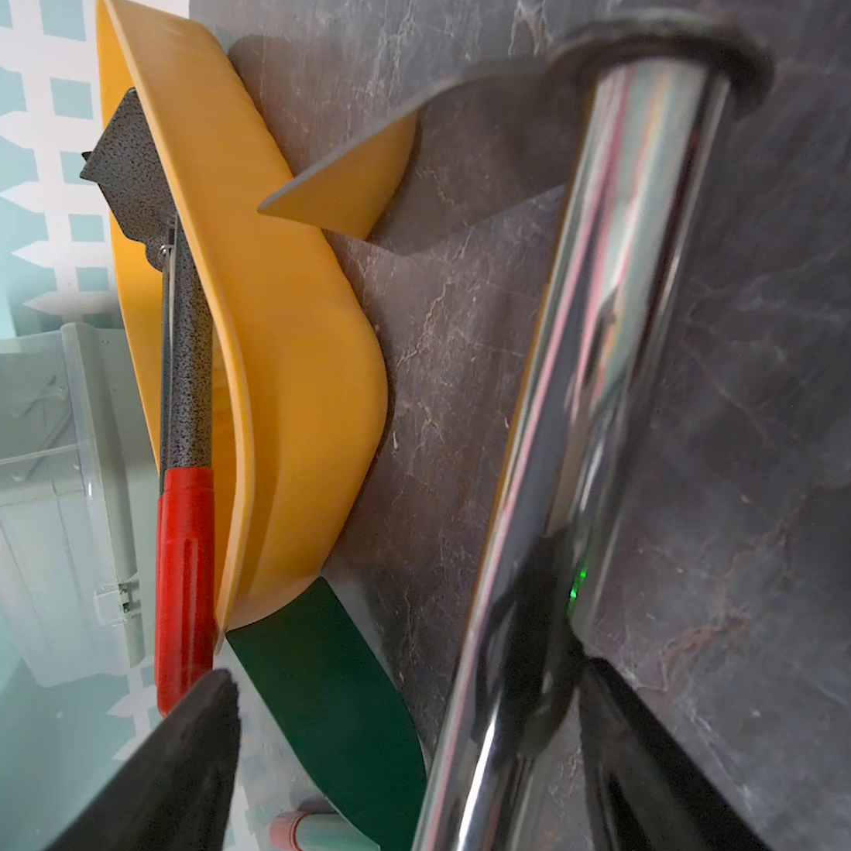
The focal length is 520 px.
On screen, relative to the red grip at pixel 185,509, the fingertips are lower.
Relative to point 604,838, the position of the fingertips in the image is higher.
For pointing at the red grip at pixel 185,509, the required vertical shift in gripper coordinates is down.
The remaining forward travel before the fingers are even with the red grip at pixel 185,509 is 0.155 m.
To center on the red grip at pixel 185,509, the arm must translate left.
